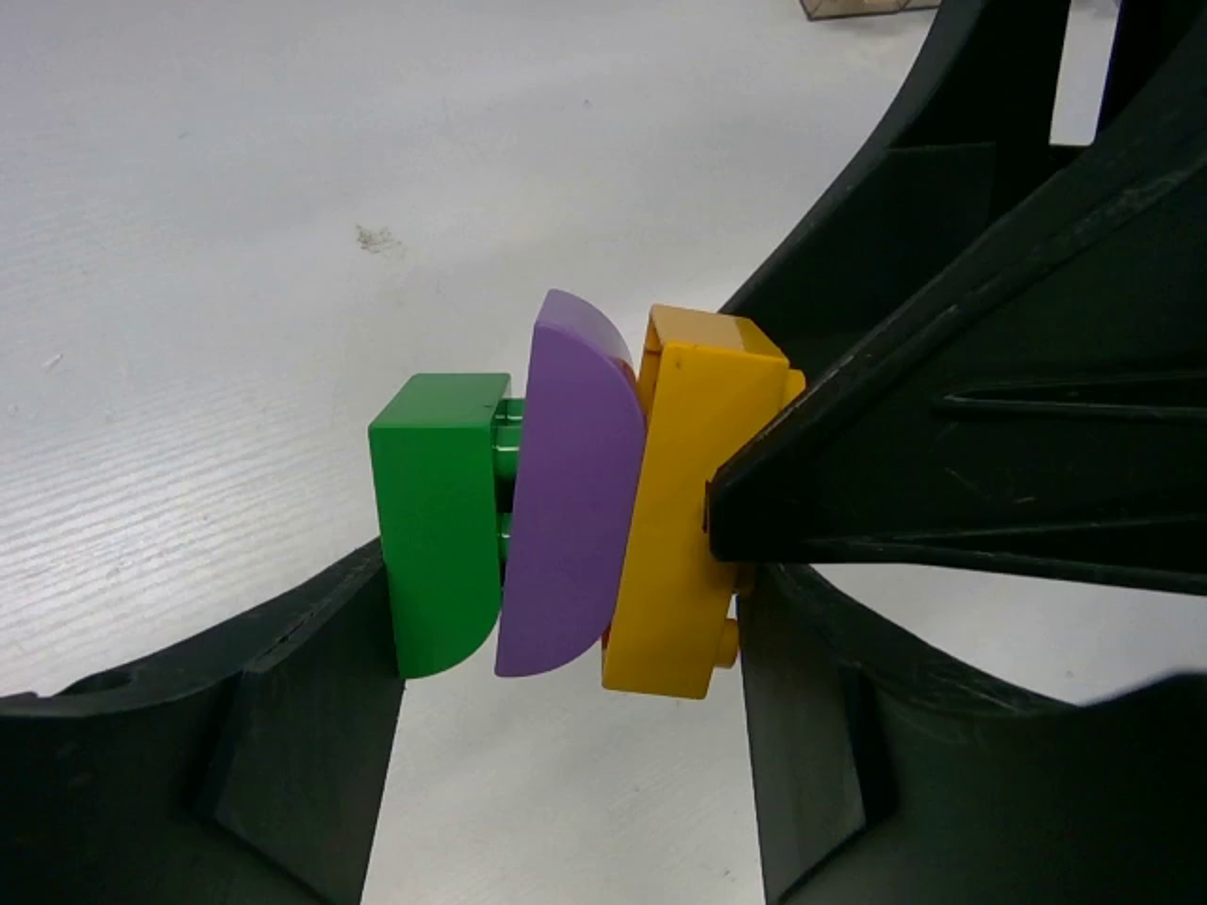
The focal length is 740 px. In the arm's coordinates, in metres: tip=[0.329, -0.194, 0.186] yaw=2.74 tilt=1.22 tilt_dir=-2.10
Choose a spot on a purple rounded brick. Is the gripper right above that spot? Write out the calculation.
Purple rounded brick: at (585, 423)
Spot straight below the gripper: (568, 547)
Offset right in the picture ≈ -0.011 m, ignoring height (the point only appears right of the landing spot because of the viewpoint)
Offset up in the picture ≈ 0.011 m
Picture right, in the arm's axes = (cos(yaw), sin(yaw)) = (cos(2.74), sin(2.74)) = (-0.920, 0.391)
Picture up, in the arm's axes = (-sin(yaw), cos(yaw)) = (-0.391, -0.920)
Move = offset right × picture right + offset up × picture up = -0.011 × (-0.920, 0.391) + 0.011 × (-0.391, -0.920) = (0.006, -0.014) m
New position = tip + move = (0.329, -0.194) + (0.006, -0.014) = (0.335, -0.208) m
Length of the move = √(0.006² + (-0.014)²) = 0.015 m
Lined up (within 0.02 m)? 0.015 < 0.02, so yes
